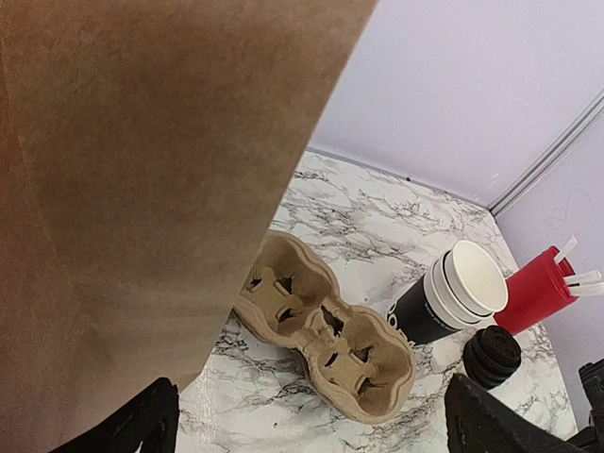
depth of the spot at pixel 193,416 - 0.237 m
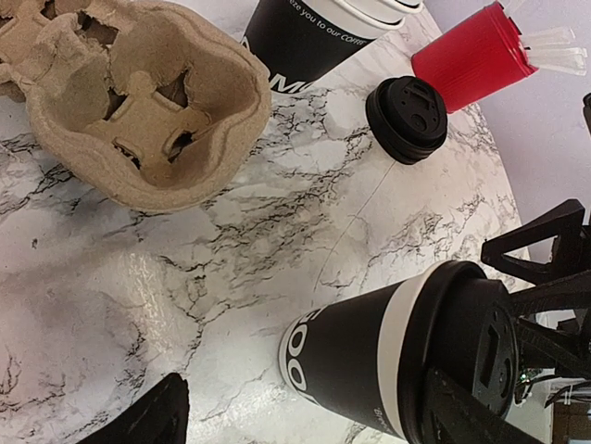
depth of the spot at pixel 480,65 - 0.308 m
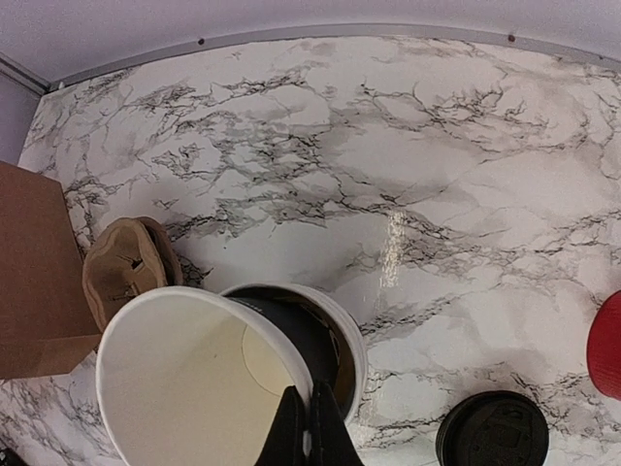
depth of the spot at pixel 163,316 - 0.118 m
